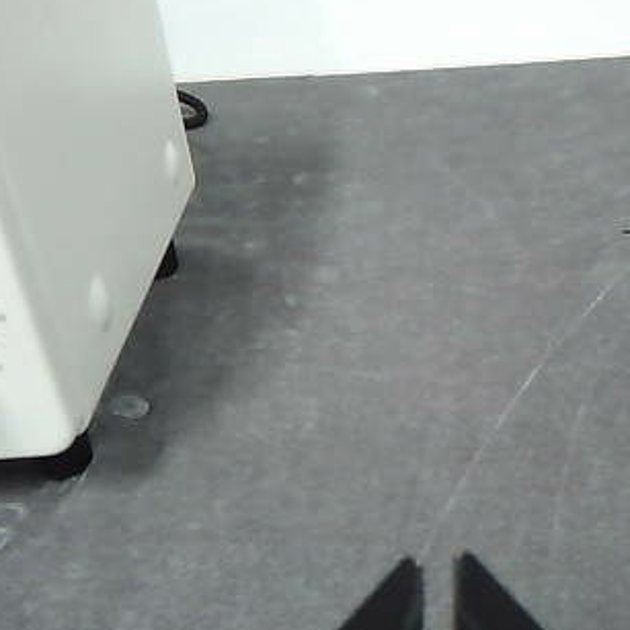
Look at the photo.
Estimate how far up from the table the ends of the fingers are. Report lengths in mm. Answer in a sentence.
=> The drop is 114 millimeters.
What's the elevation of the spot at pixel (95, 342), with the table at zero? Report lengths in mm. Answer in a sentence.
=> Its height is 47 millimeters.
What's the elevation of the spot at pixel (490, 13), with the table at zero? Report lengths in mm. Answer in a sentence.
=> It's 41 millimeters up.
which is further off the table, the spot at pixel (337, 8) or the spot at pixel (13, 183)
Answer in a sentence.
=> The spot at pixel (13, 183) is higher.
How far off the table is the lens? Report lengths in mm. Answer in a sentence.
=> The camera is at 207 millimeters.
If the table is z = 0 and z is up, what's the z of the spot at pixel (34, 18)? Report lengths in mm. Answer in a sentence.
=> It's 142 millimeters up.
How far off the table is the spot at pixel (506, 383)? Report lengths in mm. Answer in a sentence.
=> Its height is 0 millimeters.
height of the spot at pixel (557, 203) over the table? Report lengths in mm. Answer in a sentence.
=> It's 0 millimeters up.
